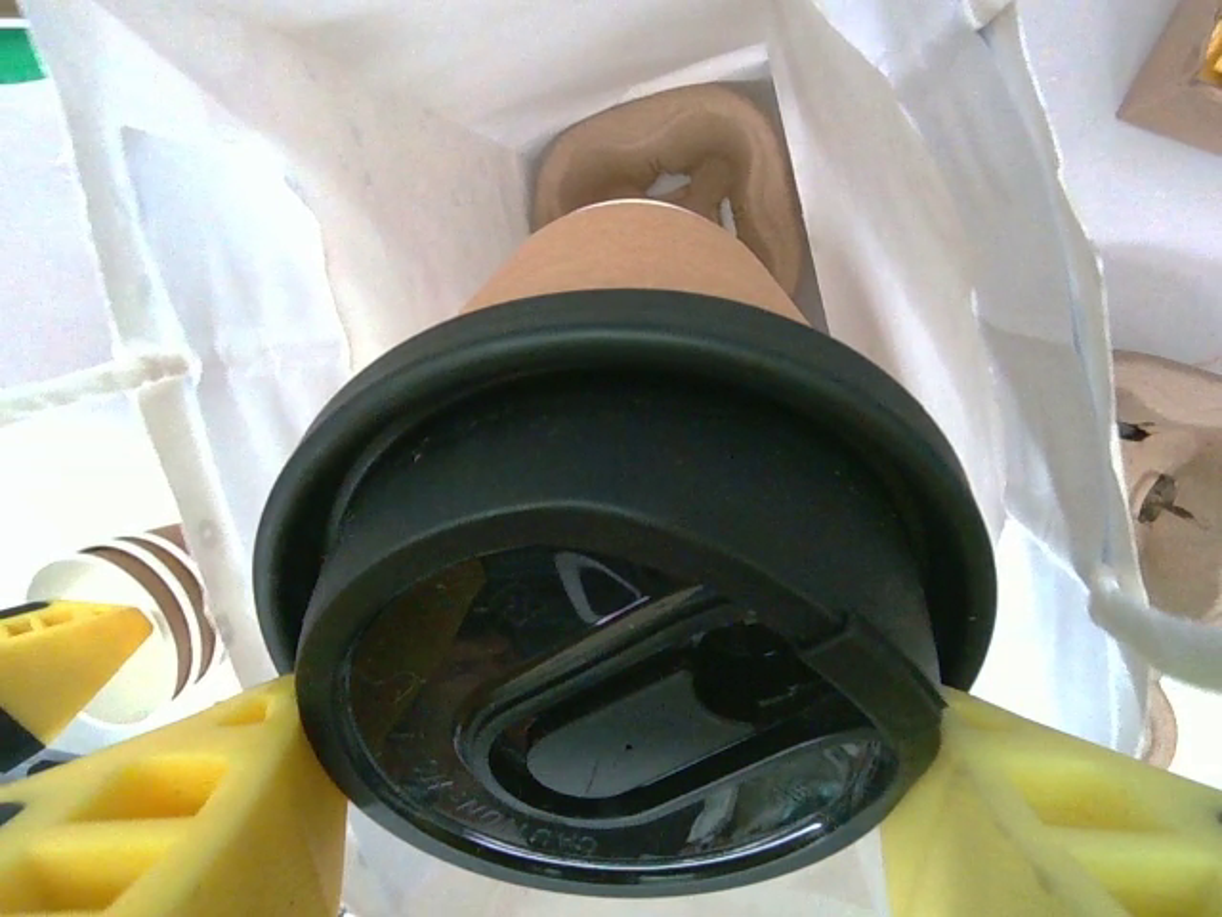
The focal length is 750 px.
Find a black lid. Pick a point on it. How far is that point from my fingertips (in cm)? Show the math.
Where the fingertips would meet: at (618, 726), depth ≈ 9.4 cm
Black lid: at (638, 564), depth ≈ 6.2 cm
Forward = object depth - fingertip depth = 6.2 - 9.4 = -3.2 cm
Right of the fingertips ≈ 0.1 cm
Down from the fingertips ≈ -2.5 cm
Total distance = √(forward² + right² + down²) = √((-3.2)² + 0.1² + (-2.5)²) = 4.1 cm
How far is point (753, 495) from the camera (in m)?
0.06
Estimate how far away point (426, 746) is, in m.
0.08
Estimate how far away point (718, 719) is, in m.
0.08
